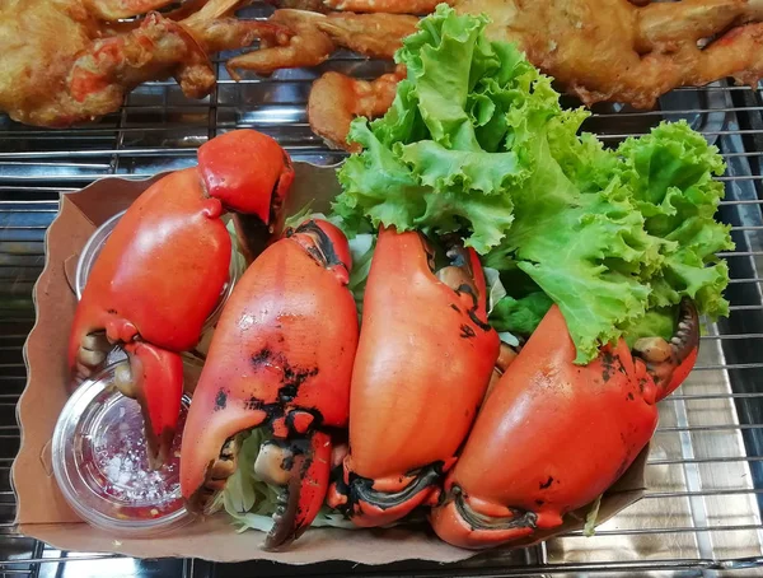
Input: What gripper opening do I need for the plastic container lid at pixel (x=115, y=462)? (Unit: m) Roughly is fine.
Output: Around 0.07 m.
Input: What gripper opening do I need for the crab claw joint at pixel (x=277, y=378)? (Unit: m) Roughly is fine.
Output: Around 0.05 m.
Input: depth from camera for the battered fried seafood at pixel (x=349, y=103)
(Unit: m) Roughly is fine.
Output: Around 0.52 m.
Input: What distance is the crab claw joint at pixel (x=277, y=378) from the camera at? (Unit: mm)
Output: Around 389 mm.
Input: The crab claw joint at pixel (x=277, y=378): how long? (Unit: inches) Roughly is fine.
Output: Around 5 in.
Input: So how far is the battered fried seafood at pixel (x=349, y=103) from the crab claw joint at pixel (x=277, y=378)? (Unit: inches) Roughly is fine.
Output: Around 7 in.
